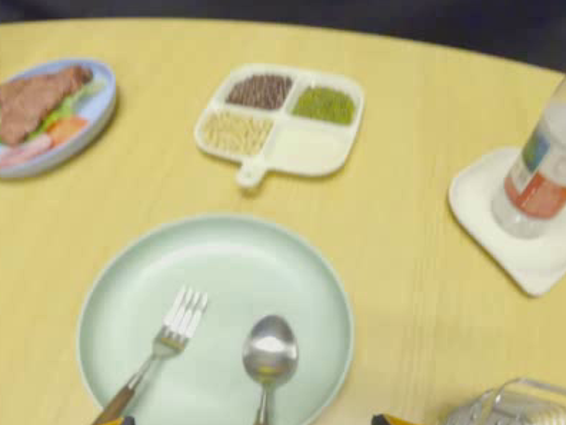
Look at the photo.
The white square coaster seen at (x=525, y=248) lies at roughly 373 millimetres from the camera.
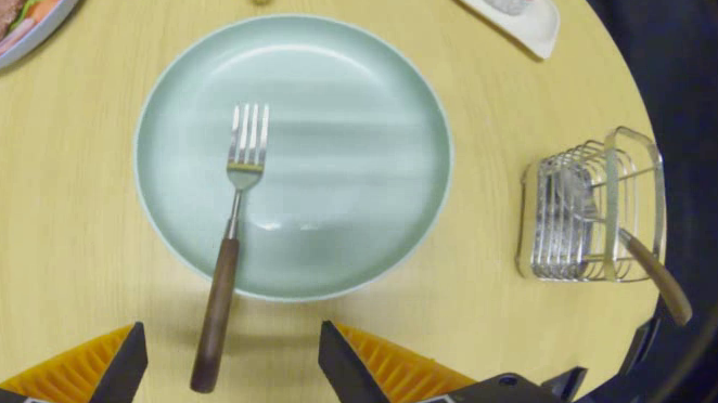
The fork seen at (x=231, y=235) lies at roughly 191 millimetres from the camera.
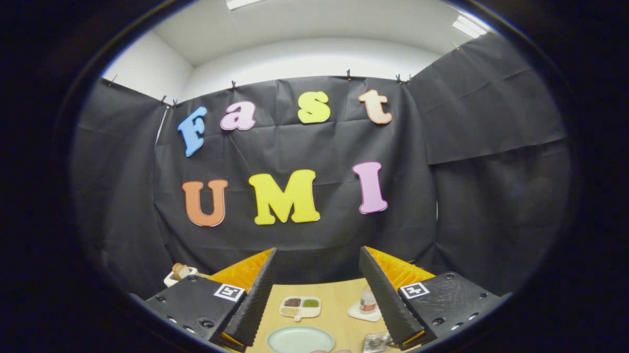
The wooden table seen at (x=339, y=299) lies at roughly 510 millimetres from the camera.
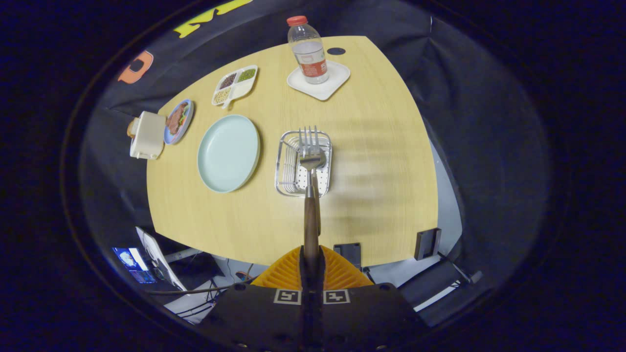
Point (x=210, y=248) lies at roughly 351 millimetres from the camera.
